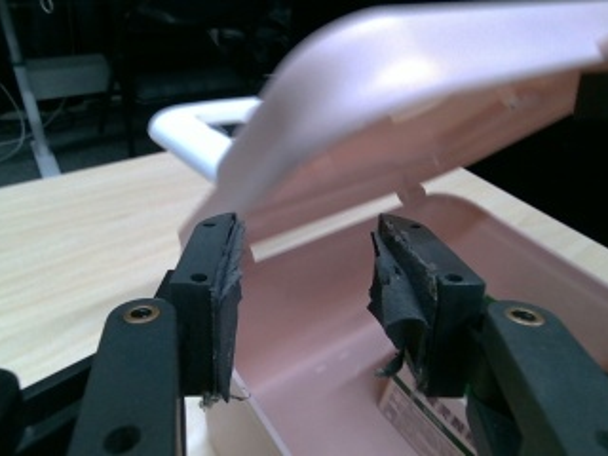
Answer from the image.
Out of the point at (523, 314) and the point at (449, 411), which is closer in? the point at (523, 314)
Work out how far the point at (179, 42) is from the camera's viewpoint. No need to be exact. 1.29 meters
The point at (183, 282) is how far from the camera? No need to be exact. 0.07 meters
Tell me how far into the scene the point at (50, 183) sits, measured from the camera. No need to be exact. 0.47 meters
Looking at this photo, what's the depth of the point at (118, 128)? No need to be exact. 1.83 meters
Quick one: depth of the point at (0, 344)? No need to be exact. 0.30 meters
